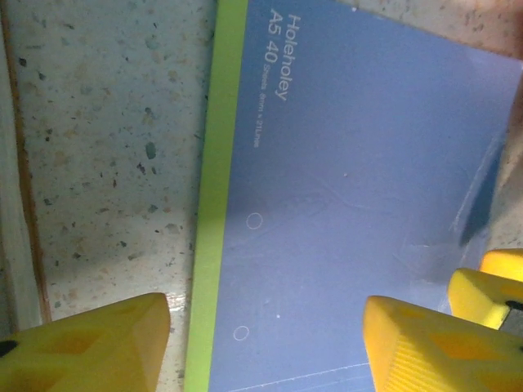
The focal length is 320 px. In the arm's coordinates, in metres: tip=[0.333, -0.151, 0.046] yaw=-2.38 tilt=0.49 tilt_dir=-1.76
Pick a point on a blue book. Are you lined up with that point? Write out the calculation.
Blue book: at (356, 124)
Going straight down, the gripper lands at: (231, 268)
Gap right in the picture ≈ 0.055 m
Gap up in the picture ≈ 0.055 m
Picture right, in the arm's axes = (cos(yaw), sin(yaw)) = (cos(-2.38), sin(-2.38)) = (-0.724, -0.690)
Picture up, in the arm's axes = (-sin(yaw), cos(yaw)) = (0.690, -0.724)
Move = gap right × picture right + gap up × picture up = 0.055 × (-0.724, -0.690) + 0.055 × (0.690, -0.724) = (-0.002, -0.078) m
Target = tip + move = (0.333, -0.151) + (-0.002, -0.078) = (0.331, -0.229) m
Distance to move = √((-0.002)² + (-0.078)²) = 0.078 m
Lined up (within 0.02 m)? 0.078 ≥ 0.02, so no
